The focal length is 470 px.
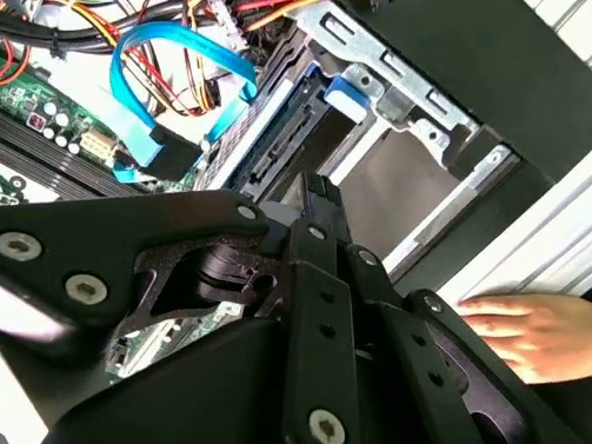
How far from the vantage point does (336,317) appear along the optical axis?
8.9 cm

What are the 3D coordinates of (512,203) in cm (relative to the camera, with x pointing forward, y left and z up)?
(18.5, -8.5, 0.7)

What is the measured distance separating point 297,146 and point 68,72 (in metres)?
0.205

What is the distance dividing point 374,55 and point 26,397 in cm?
14.1

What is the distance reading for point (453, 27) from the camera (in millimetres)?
152

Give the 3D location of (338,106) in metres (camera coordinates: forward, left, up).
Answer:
(0.174, -0.016, 0.043)

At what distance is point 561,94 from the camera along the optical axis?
0.164 m

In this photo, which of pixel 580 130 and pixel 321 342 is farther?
pixel 580 130

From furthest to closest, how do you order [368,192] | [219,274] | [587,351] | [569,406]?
[569,406] > [587,351] > [368,192] > [219,274]

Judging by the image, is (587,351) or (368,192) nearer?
(368,192)

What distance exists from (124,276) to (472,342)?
0.083 metres

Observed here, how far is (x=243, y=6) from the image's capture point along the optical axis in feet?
0.478

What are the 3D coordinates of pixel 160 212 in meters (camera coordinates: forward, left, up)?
(0.097, 0.028, 0.002)

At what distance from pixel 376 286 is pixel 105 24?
20.6 centimetres

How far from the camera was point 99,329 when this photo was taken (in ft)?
0.220

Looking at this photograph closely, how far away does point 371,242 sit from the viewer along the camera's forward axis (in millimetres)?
270

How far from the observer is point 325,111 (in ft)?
0.600

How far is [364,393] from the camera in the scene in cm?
8.5

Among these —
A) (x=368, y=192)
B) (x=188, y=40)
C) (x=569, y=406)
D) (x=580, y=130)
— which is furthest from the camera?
(x=569, y=406)

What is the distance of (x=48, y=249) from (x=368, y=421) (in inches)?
2.37

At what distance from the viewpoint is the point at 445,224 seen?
19.4 cm

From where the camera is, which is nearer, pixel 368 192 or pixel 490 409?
pixel 490 409
